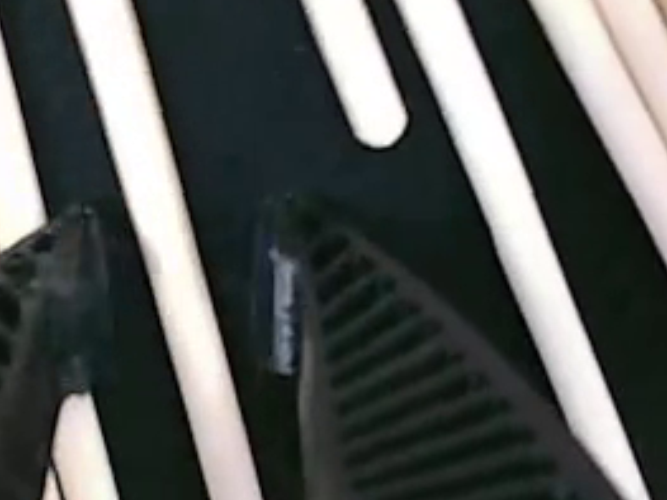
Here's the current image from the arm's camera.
> Report the depth value at the spot at (219, 305). In mm, please. A rough figure will do. Number only.
131
> distance from camera to the spot at (290, 257) (mm)? A rough figure will do. Number only.
115
> Measure how far the spot at (206, 87) and the spot at (64, 442) are from each other. In mm, please. A rough figure will do. Number only.
43
> I want to know how far the spot at (237, 77) is from the camera. In mm, please. A rough figure will do. Number only.
121
> What's the depth to the spot at (148, 351) (mm)? A rough figure will do. Number only.
130
